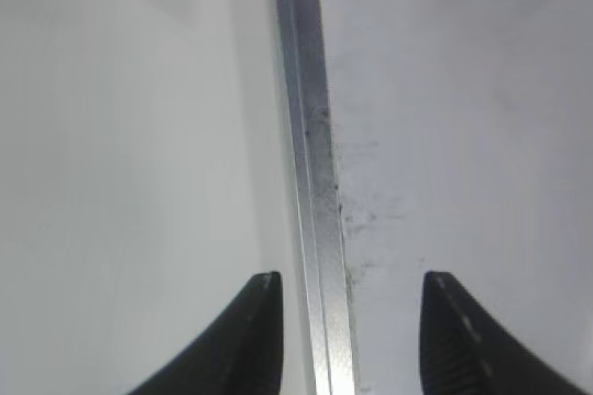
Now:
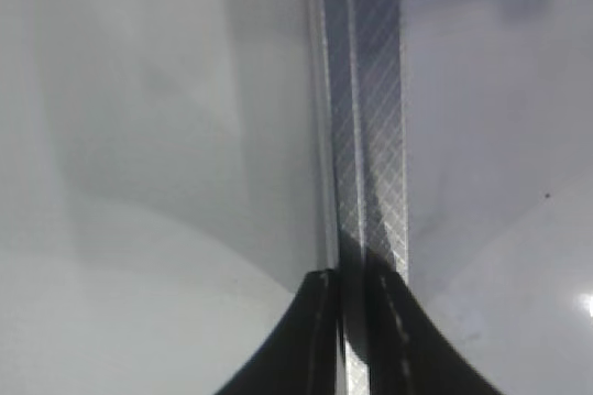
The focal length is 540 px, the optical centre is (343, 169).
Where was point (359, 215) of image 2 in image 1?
[296, 56]
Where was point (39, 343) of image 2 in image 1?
[105, 129]
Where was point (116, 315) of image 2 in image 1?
[151, 115]
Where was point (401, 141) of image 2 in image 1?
[320, 13]
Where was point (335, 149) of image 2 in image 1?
[280, 14]
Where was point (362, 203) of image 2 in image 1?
[298, 49]
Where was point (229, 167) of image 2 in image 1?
[219, 24]
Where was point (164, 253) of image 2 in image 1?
[181, 77]
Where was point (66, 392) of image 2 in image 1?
[118, 166]
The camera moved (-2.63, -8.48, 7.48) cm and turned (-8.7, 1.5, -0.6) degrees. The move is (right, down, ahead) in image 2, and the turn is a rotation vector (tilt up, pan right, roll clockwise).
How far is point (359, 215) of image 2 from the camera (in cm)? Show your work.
In image 1: (296, 56)
Lens distortion: small
With the camera's turn undone = (296, 56) rotated by (8.7, -1.5, 0.6) degrees = (281, -34)
Shift in y = -34 − 215 = -249 px
Pixels from centre = -34 − 169 = -203 px
Depth = (focal length × move down − pixels from centre × move ahead) ÷ shift = (540 × (-8.48) − (-203) × 7.48) ÷ (-249) = (-4579.2 − (-1518.44)) ÷ (-249) = -3060.76 ÷ (-249) = 12.3 cm
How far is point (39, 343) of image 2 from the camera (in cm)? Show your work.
In image 1: (105, 129)
Lens distortion: small
With the camera's turn undone = (105, 129) rotated by (8.7, -1.5, 0.6) degrees = (83, 41)
Shift in y = 41 − 343 = -302 px
Pixels from centre = 41 − 169 = -128 px
Depth = (focal length × move down − pixels from centre × move ahead) ÷ shift = (540 × (-8.48) − (-128) × 7.48) ÷ (-302) = (-4579.2 − (-957.44)) ÷ (-302) = -3621.76 ÷ (-302) = 12.0 cm
